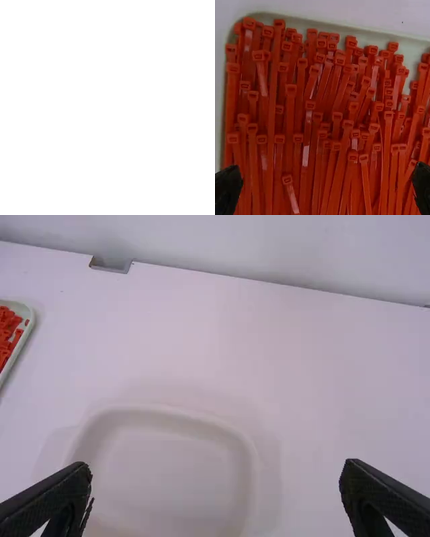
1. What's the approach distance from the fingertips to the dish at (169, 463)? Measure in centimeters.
I'd say 15.5 cm.
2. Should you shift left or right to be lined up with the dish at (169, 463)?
The answer is left.
